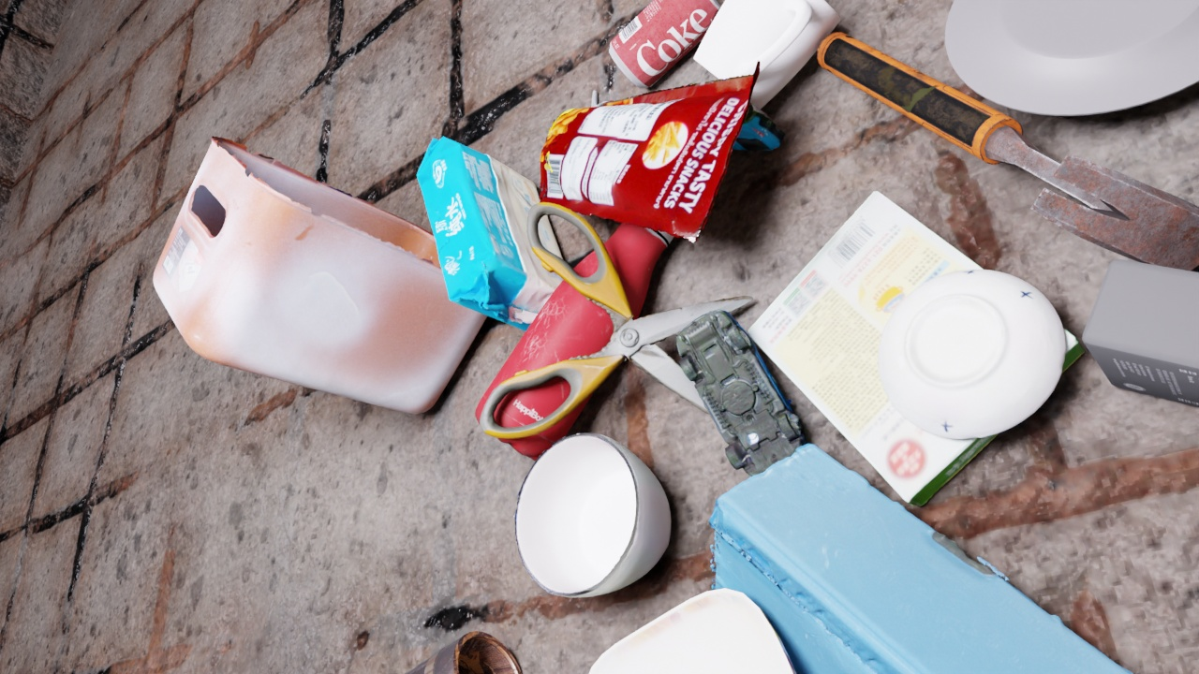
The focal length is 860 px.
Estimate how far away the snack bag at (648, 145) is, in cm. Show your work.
Edge pixels: (539, 155), (730, 155)
Physical size parallel to the image plane ≈ 14.9 cm
Size in pixels = 730 - 539 = 191 px
Distance = focal length × physical size / size in pixels = 860 × 14.9 / 191 = 67.1 cm
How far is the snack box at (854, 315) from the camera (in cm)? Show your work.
Edge pixels: (811, 258), (988, 445)
Physical size parallel to the image plane ≈ 16.4 cm
Size in pixels = √((988 - 811)² + (445 - 258)²) = 257 px
Distance = focal length × physical size / size in pixels = 860 × 16.4 / 257 = 54.9 cm
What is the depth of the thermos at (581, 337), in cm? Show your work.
Edge pixels: (648, 229), (506, 442)
Physical size parallel to the image plane ≈ 20.8 cm
Size in pixels = √((648 - 506)² + (442 - 229)²) = 256 px
Distance = focal length × physical size / size in pixels = 860 × 20.8 / 256 = 69.9 cm
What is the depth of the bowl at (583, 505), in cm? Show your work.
Edge pixels: (592, 433), (592, 597)
Physical size parallel to the image plane ≈ 12.0 cm
Size in pixels = 597 - 433 = 164 px
Distance = focal length × physical size / size in pixels = 860 × 12.0 / 164 = 62.9 cm
